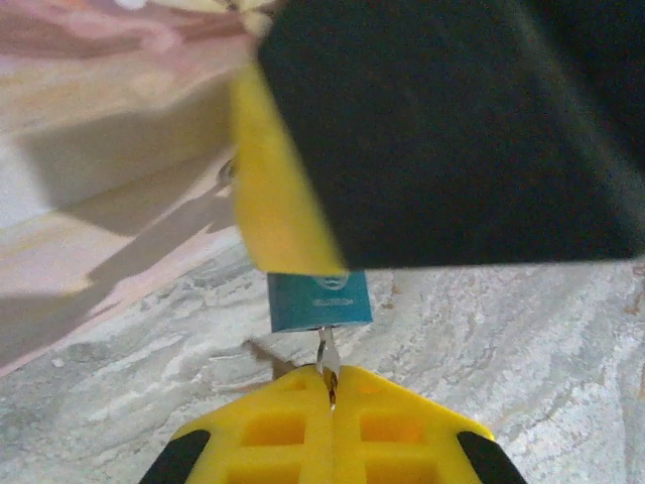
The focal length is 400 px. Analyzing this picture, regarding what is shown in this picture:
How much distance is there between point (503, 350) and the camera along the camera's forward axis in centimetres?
16.0

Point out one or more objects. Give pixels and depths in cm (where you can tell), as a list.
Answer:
- silver key (328,355)
- blue padlock (318,300): 7.9 cm

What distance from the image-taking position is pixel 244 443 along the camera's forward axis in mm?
67

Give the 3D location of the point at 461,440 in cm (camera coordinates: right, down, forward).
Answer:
(2.2, 3.1, 6.2)

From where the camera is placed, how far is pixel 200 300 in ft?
0.439

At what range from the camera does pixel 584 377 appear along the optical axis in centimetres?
16.5

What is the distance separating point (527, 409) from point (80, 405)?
0.154 meters

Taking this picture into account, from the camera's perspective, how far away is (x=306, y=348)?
5.39 inches

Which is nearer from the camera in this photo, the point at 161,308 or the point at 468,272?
the point at 161,308

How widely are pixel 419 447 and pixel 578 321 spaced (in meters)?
0.157

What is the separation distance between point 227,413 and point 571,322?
169 millimetres

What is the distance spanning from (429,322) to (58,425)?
126 millimetres

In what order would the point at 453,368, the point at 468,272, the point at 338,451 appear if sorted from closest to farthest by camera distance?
the point at 338,451, the point at 453,368, the point at 468,272

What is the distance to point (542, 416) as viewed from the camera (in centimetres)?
15.2

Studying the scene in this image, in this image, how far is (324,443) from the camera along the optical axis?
6.2 centimetres

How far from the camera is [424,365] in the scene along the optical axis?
14.7cm

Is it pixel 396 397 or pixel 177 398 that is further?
pixel 177 398

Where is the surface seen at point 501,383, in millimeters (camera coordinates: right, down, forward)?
(71, 55, 153)
